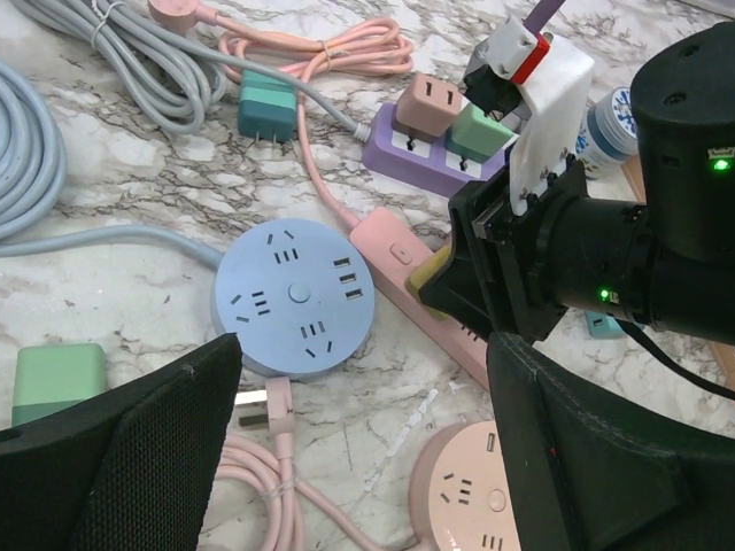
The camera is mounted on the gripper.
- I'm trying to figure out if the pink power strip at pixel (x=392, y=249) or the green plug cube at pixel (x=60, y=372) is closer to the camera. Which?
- The green plug cube
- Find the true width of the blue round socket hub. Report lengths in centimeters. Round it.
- Approx. 11 centimeters
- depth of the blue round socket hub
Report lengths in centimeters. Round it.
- Approx. 33 centimeters
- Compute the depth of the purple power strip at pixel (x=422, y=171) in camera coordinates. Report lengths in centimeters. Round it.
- Approx. 41 centimeters
